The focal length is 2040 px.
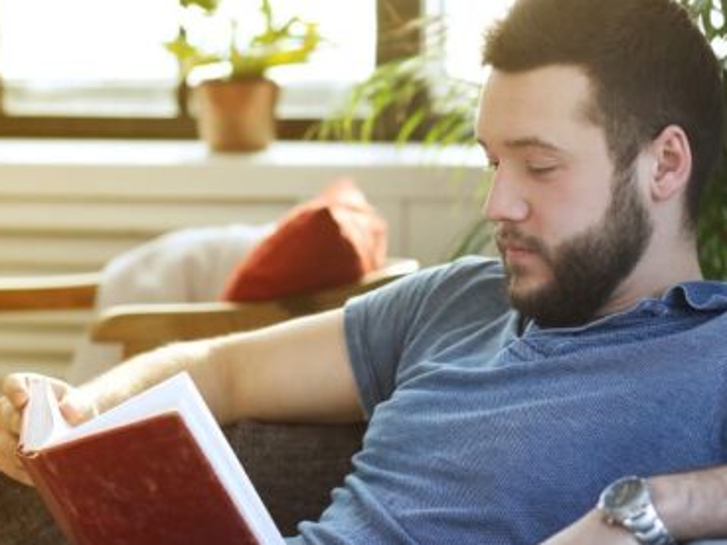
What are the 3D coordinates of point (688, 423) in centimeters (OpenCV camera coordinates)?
(29, 13, 181)

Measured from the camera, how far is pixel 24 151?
375cm

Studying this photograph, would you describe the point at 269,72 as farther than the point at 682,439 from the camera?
Yes

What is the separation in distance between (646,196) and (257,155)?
1751 mm

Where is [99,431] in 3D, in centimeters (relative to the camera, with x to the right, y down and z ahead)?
(-21, 13, 162)

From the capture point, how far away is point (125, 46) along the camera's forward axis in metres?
3.91

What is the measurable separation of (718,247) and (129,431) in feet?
4.41

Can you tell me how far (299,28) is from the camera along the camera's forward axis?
3639 millimetres

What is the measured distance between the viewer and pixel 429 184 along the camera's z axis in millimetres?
3455

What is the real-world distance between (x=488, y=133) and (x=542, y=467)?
33 cm

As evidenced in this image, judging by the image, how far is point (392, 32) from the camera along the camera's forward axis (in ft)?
11.9

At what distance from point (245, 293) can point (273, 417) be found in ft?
2.13

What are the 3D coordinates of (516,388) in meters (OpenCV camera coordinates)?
(0.14, 0.11, 1.93)

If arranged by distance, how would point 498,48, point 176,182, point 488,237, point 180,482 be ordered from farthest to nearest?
point 176,182 → point 488,237 → point 498,48 → point 180,482

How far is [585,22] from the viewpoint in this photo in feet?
6.37

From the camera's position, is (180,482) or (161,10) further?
(161,10)

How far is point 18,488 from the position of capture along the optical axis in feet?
7.28

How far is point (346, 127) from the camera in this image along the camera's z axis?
3.07 metres

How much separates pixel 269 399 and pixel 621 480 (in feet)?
2.10

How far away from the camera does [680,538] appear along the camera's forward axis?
1.63 meters

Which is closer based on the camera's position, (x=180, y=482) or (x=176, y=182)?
(x=180, y=482)

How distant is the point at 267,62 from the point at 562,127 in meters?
1.74

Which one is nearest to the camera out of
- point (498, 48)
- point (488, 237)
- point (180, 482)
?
point (180, 482)
